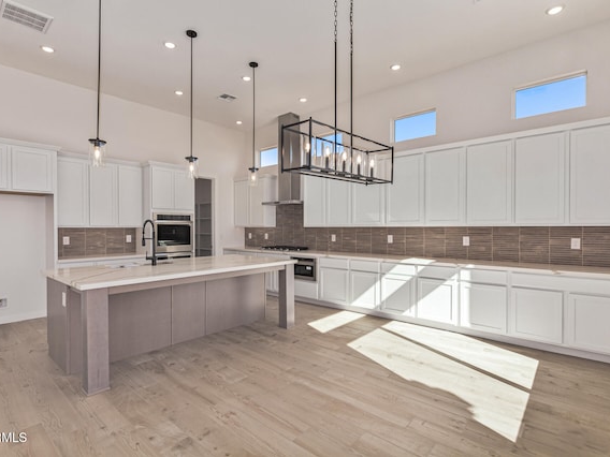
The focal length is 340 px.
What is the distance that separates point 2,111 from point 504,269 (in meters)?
6.63

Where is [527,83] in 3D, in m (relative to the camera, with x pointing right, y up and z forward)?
(2.70, 1.77, 4.21)

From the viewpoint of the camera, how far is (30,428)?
2141 millimetres

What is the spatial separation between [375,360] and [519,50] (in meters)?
4.08

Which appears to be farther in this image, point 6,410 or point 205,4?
point 205,4

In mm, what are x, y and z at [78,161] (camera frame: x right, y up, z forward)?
(-3333, 987, 4875)

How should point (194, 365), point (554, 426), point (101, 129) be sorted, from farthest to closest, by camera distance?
point (101, 129) → point (194, 365) → point (554, 426)

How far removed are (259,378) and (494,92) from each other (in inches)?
175

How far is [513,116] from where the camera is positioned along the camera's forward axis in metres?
4.32

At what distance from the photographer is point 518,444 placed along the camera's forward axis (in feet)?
6.82

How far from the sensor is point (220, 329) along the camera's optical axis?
4103 mm

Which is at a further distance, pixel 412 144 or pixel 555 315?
pixel 412 144

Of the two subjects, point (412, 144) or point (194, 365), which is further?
point (412, 144)

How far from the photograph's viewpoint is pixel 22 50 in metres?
4.06

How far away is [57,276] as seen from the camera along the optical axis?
9.38 ft

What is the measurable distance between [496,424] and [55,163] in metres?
5.61

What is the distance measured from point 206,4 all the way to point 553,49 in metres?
3.92

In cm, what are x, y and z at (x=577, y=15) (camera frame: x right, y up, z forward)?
(282, 221, 361)

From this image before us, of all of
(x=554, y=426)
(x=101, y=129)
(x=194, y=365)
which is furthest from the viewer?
(x=101, y=129)

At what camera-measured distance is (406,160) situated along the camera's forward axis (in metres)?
4.82

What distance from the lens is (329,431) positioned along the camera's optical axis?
7.17 feet

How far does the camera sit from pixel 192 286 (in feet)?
12.4

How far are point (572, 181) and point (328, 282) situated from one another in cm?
327
